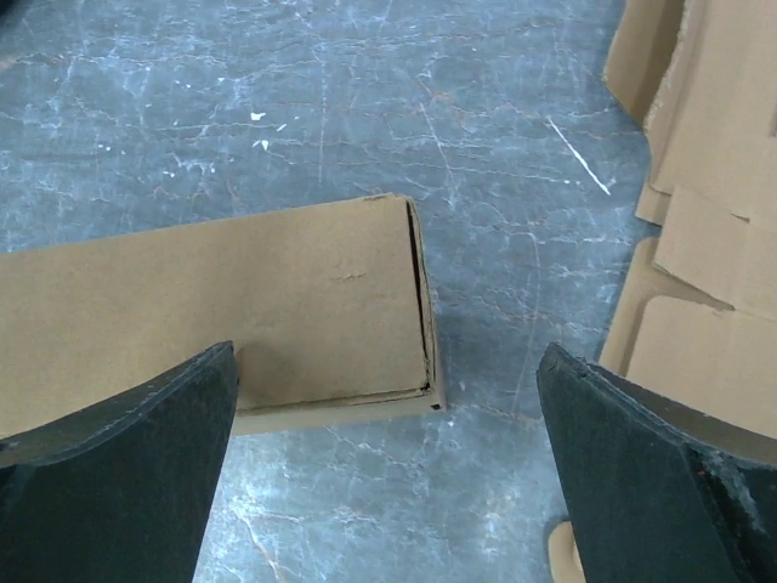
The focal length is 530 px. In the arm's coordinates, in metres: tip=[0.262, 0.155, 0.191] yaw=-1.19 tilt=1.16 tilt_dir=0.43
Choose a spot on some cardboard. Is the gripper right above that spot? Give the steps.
Cardboard: pixel (24, 333)
Spot straight below the gripper: (386, 352)
Error right in the image ≈ -0.112 m
Error up in the image ≈ 0.007 m
Image right, in the arm's axes = (cos(yaw), sin(yaw)) = (cos(-1.19), sin(-1.19)) = (0.372, -0.928)
Image up, in the arm's axes = (-sin(yaw), cos(yaw)) = (0.928, 0.372)
Move = error right × image right + error up × image up = -0.112 × (0.372, -0.928) + 0.007 × (0.928, 0.372) = (-0.035, 0.107) m
Target = tip + move = (0.262, 0.155) + (-0.035, 0.107) = (0.227, 0.262) m
Length of the move = √((-0.035)² + 0.107²) = 0.113 m
Lined up (within 0.02 m)? 0.113 ≥ 0.02, so no
